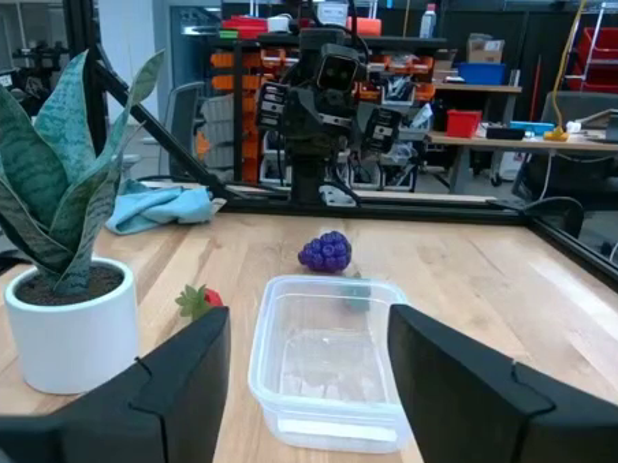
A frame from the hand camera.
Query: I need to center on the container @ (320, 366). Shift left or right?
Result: Right
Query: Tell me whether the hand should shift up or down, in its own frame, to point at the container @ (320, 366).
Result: Down
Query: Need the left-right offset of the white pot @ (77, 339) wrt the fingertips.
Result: Left by 0.149 m
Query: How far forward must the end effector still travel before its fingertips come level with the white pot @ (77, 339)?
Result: 0.185 m
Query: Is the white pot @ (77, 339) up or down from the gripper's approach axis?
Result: Down
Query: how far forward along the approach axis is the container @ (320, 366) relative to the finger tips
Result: 0.220 m
